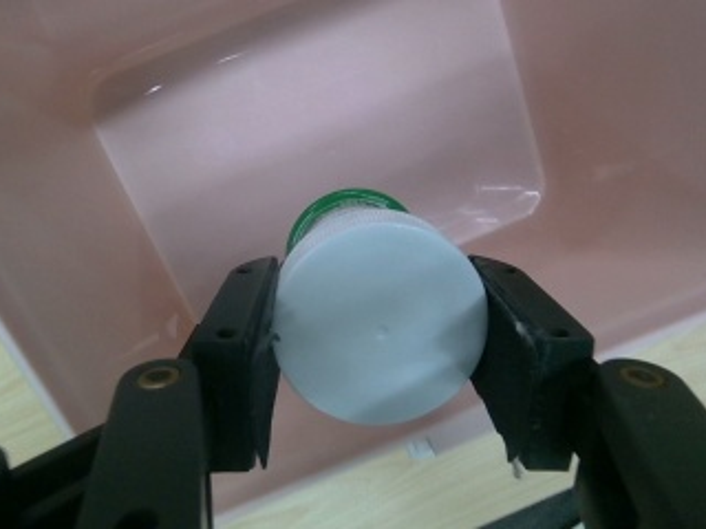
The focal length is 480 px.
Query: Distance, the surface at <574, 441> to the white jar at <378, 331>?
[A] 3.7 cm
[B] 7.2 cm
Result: [A]
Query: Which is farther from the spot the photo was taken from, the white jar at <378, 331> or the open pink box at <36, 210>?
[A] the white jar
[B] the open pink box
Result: [B]
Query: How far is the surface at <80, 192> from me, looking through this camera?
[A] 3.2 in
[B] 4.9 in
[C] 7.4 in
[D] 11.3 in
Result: [C]
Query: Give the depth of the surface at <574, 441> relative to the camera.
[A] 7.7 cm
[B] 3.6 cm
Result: [A]
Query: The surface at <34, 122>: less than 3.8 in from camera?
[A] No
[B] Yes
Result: [A]
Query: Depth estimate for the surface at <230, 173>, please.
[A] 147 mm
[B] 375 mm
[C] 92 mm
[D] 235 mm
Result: [D]
